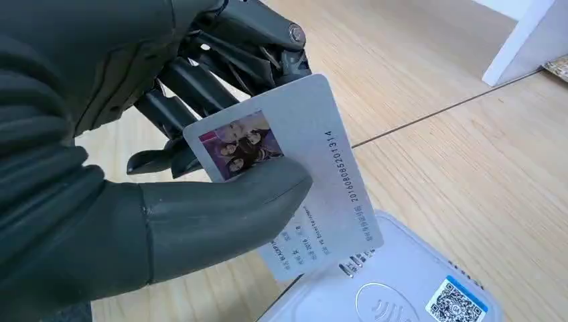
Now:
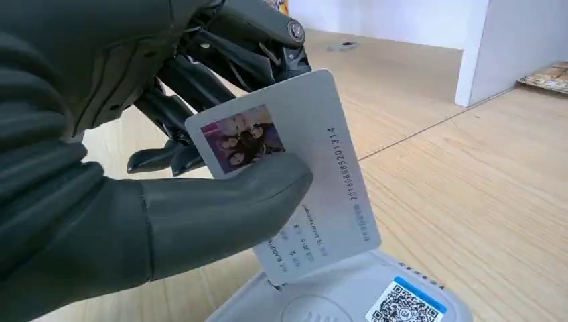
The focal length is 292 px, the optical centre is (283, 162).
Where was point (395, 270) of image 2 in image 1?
[446, 267]
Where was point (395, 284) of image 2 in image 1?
[447, 282]
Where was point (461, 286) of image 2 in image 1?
[480, 275]
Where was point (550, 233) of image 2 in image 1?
[551, 235]
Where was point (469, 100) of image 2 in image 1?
[497, 80]
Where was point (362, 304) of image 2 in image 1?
[420, 294]
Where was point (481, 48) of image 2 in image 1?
[532, 29]
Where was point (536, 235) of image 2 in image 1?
[540, 235]
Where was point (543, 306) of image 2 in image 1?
[539, 299]
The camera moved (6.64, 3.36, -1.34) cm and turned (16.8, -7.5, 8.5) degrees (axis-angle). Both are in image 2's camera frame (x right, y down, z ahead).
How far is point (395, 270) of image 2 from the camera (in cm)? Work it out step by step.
Same point in image 1: (446, 267)
Lens distortion: small
Without the rotation = (446, 267) rotated by (-16.8, 7.5, -8.5) degrees = (560, 358)
Disparity in x = 560 - 395 = 165 px
Pixels from centre = 560 - 283 = 277 px
Depth = (focal length * move right - pixels from centre * move ahead) / disparity = (292 * 6.64 - 277 * (-1.34)) / 165 = (1938.88 - (-371.18)) / 165 = 2310.06 / 165 = 14.0 cm
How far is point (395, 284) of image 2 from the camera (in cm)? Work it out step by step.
Same point in image 1: (447, 282)
Lens distortion: small
Without the rotation = (447, 282) rotated by (-16.8, 7.5, -8.5) degrees = (569, 381)
Disparity in x = 569 - 395 = 174 px
Pixels from centre = 569 - 283 = 286 px
Depth = (focal length * move right - pixels from centre * move ahead) / disparity = (292 * 6.64 - 286 * (-1.34)) / 174 = (1938.88 - (-383.24)) / 174 = 2322.12 / 174 = 13.3 cm
